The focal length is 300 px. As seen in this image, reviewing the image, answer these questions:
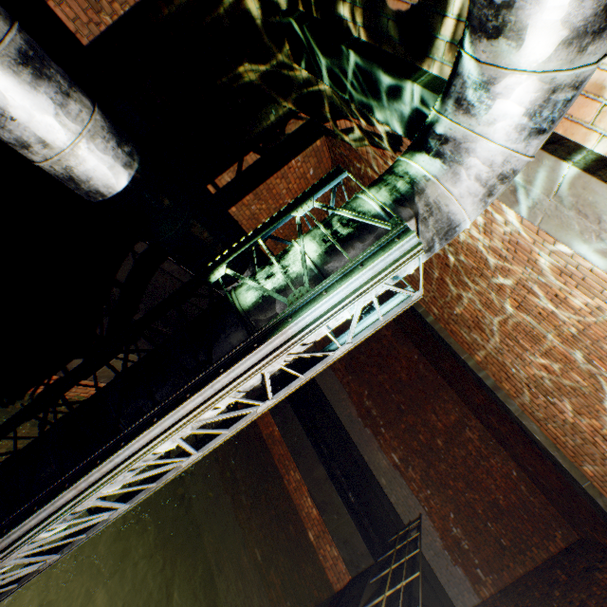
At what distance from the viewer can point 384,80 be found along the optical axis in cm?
257

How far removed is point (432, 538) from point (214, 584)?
6.30 metres

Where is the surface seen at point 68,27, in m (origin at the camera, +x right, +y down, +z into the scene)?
(-2.67, -3.15, 3.45)

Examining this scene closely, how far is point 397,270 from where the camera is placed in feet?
5.27

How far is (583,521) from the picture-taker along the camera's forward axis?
7.41 meters

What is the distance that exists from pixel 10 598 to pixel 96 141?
27.0 ft

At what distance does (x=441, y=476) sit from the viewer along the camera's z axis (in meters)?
9.41

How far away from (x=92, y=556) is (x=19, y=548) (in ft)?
24.5

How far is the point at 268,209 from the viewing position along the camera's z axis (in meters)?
6.82

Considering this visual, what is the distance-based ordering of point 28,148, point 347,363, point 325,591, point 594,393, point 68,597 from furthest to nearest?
point 347,363, point 325,591, point 68,597, point 594,393, point 28,148

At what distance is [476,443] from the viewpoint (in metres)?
9.42

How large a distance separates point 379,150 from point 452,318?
340 cm

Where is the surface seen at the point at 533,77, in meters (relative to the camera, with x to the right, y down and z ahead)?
(1.00, -0.98, 1.32)

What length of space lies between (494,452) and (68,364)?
35.9 ft

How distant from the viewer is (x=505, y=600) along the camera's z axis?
7.49 metres

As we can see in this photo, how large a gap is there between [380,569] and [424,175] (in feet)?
30.3

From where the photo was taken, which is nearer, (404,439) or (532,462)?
(532,462)

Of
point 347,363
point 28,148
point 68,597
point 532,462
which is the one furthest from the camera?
point 347,363

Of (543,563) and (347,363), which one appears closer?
(543,563)

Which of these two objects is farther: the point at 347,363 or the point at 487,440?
the point at 347,363

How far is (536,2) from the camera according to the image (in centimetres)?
113

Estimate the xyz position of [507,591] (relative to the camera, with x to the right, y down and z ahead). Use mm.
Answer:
(5219, 7350, 7750)

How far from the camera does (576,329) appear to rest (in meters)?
3.26
